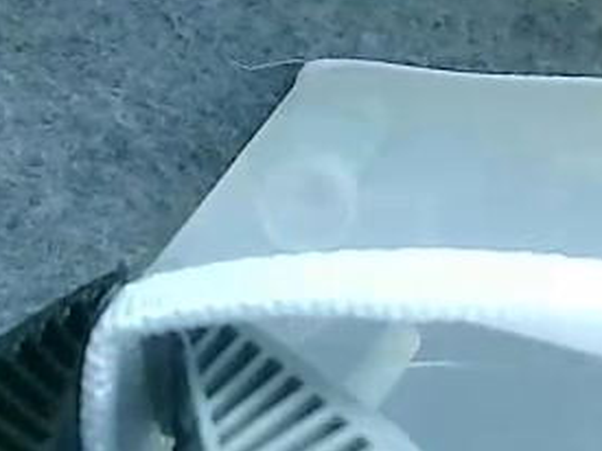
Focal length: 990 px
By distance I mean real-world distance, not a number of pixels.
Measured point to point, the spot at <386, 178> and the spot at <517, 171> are 38 mm apart.
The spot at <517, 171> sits 292 mm from the camera.
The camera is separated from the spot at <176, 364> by 117 mm.
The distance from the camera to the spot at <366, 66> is 306 mm.
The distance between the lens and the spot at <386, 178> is 286 mm.
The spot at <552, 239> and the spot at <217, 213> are 93 mm apart.
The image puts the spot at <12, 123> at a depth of 285 mm.
